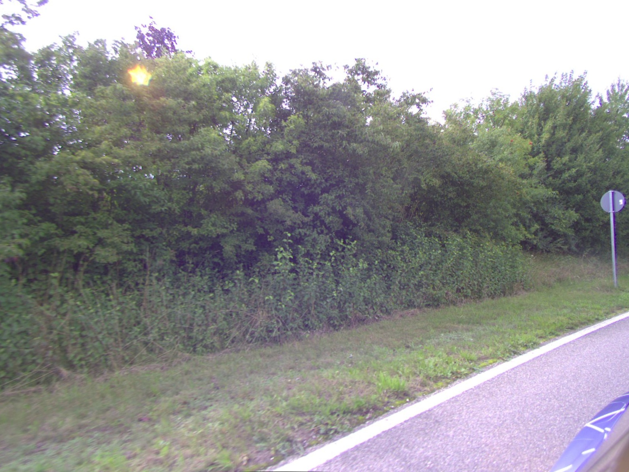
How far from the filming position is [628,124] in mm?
20484

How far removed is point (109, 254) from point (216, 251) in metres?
2.22

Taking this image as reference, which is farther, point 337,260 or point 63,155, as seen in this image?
point 337,260

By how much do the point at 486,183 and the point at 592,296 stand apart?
4131 millimetres

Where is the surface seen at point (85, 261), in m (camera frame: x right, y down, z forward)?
(-3.27, 0.35, 5.33)

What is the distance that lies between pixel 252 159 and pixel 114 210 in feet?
8.91

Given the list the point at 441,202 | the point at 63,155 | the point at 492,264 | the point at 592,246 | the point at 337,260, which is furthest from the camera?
the point at 592,246

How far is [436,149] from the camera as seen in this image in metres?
9.22

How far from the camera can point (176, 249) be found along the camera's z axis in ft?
22.7

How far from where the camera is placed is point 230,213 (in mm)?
6963

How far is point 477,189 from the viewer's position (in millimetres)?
12652

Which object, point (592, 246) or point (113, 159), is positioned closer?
point (113, 159)

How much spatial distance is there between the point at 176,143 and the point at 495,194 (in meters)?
10.9

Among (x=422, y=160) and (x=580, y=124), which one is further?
(x=580, y=124)

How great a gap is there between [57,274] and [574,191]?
18946 mm

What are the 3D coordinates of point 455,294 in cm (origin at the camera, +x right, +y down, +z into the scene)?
(317, 127, 911)

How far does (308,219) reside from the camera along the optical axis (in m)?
6.97

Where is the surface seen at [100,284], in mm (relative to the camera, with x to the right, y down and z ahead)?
(-3173, 697, 5563)

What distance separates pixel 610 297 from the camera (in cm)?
937

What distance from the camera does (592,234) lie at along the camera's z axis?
1702cm

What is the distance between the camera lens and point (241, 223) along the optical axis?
7.50m

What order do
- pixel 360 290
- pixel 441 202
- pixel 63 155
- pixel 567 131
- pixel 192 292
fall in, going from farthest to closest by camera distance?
pixel 567 131
pixel 441 202
pixel 360 290
pixel 192 292
pixel 63 155

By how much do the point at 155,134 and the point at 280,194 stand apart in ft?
8.47
